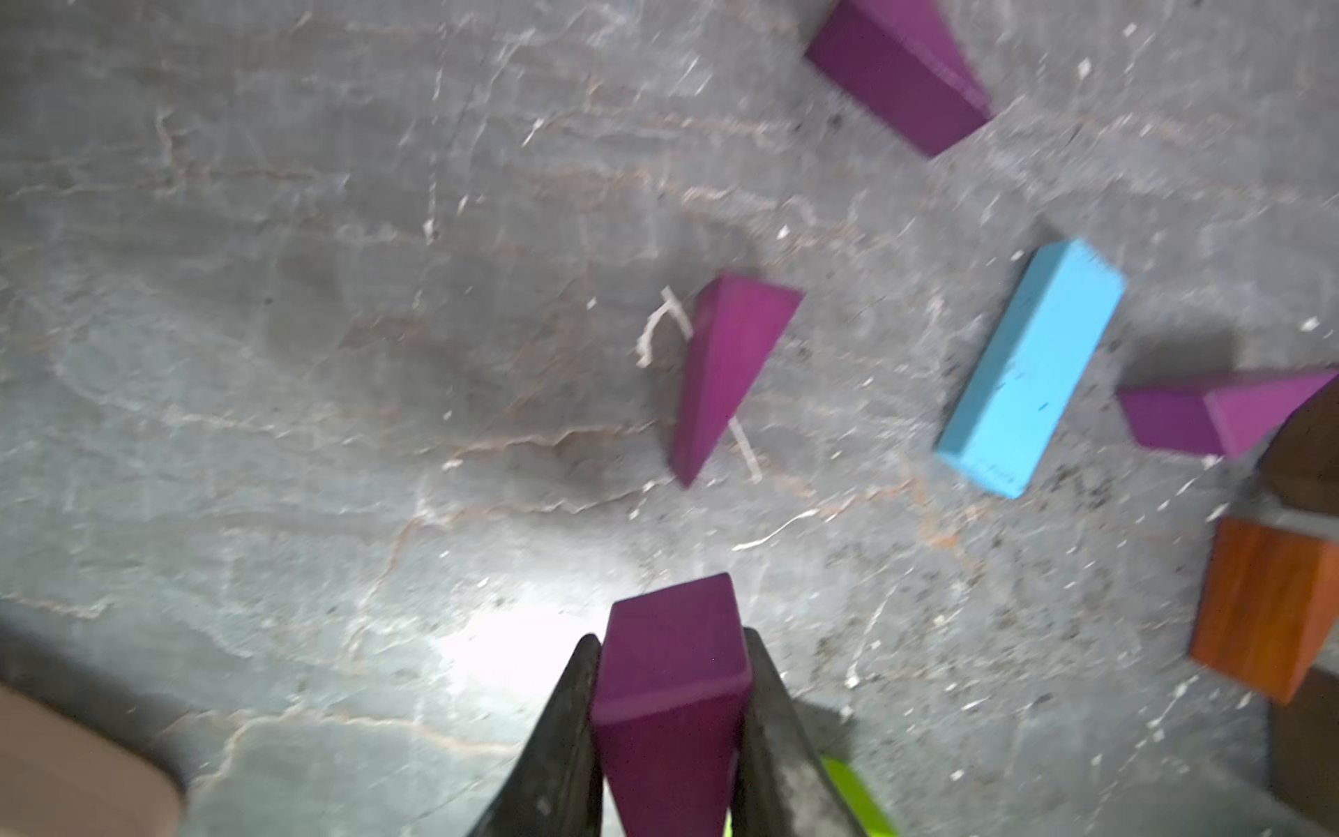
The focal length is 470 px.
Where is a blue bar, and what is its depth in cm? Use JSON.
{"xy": [1043, 344], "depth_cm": 16.5}
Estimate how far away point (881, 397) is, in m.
0.171
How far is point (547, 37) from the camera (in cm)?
14.8
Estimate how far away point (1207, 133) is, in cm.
19.4
